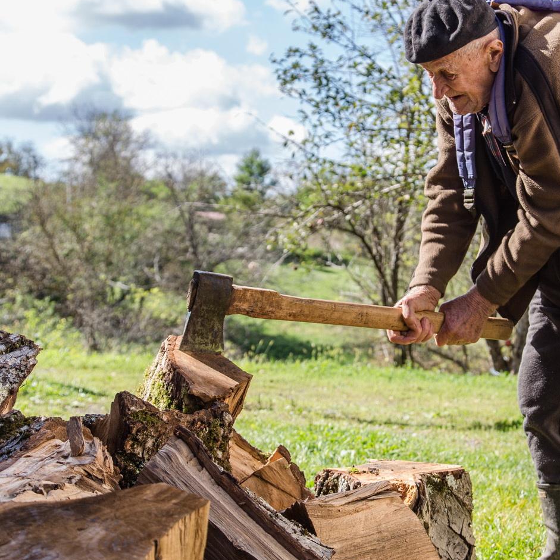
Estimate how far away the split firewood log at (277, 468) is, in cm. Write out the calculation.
Edge pixels: (229, 441), (312, 497)
Physical size: about 29.6 cm
Size in the image = sqrt((312 - 229)^2 + (497 - 441)^2) = 100 px
Focal length: about 900 px
Depth = focal length * physical size / size in the image = 900 * 29.6 / 100 = 266.4 cm
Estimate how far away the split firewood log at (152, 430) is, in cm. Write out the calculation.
Edge pixels: (97, 428), (232, 428)
Physical size: about 33.3 cm
Size in the image = 232 - 97 = 135 px
Depth = focal length * physical size / size in the image = 900 * 33.3 / 135 = 222.0 cm
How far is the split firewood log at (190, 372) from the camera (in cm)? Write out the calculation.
Edge pixels: (151, 364), (243, 403)
Physical size: about 28.9 cm
Size in the image = sqrt((243 - 151)^2 + (403 - 364)^2) = 100 px
Depth = focal length * physical size / size in the image = 900 * 28.9 / 100 = 260.1 cm
